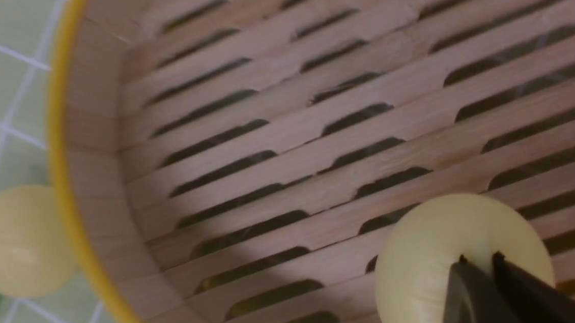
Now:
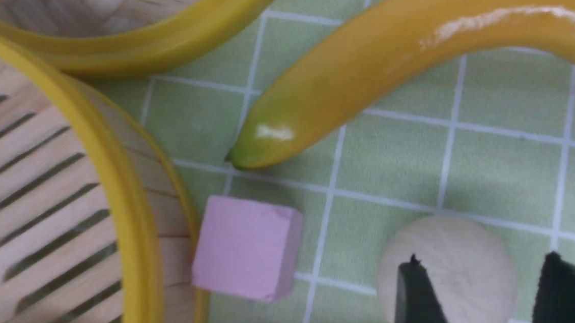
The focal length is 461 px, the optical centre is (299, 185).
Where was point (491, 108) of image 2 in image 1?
out of view
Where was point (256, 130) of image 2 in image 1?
out of view
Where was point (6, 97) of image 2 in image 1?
out of view
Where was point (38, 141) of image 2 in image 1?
out of view
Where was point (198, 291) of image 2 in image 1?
out of view
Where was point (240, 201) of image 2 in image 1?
out of view
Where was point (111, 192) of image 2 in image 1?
out of view
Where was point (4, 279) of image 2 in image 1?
[442, 84]
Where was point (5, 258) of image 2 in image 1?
[447, 61]
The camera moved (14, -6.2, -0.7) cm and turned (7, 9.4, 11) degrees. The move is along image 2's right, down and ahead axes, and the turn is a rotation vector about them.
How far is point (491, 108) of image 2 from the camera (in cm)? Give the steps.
Match in image 1: out of view, so can't triangulate
Depth by eye ≈ 20.5 cm
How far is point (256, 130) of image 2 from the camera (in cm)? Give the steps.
Match in image 1: out of view, so can't triangulate
Depth by eye ≈ 19.0 cm
